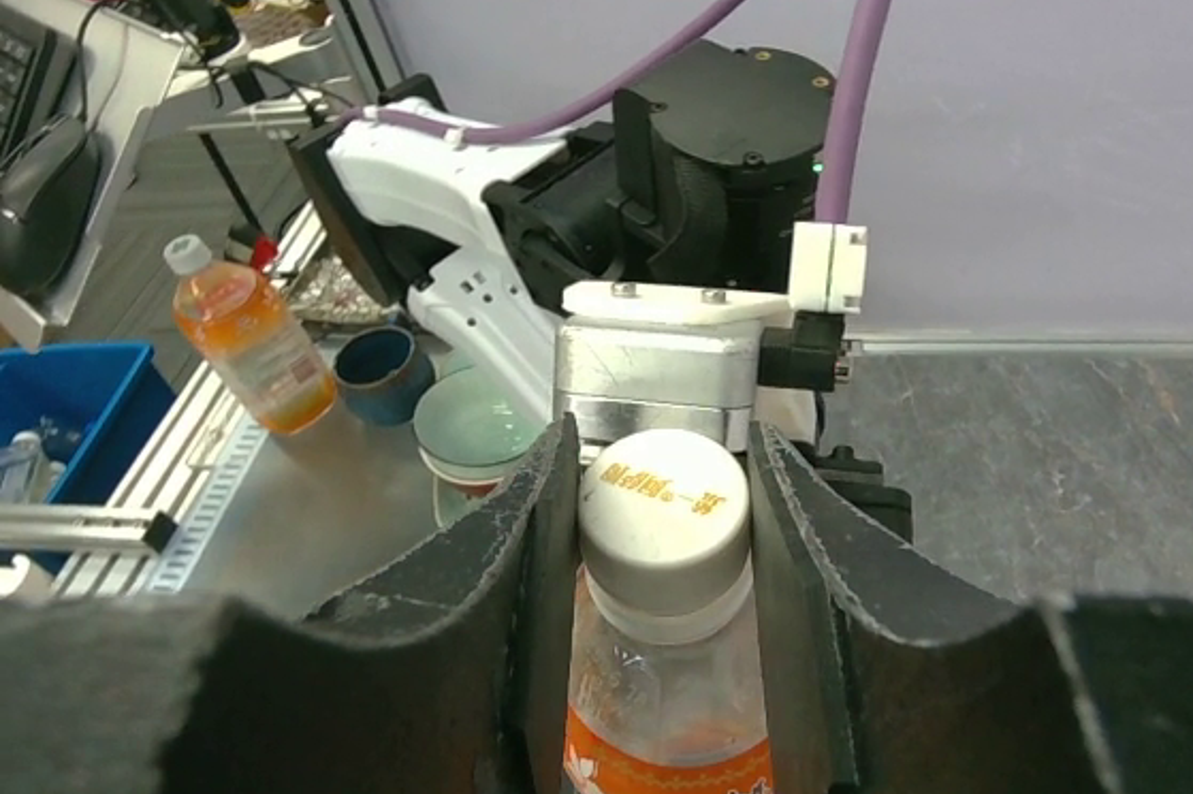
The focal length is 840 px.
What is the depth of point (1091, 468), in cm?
65.4
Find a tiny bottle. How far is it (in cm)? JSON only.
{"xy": [235, 316], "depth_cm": 69.0}
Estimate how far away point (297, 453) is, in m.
0.771
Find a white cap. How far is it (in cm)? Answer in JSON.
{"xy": [666, 491], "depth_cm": 13.8}
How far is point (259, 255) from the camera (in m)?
0.922
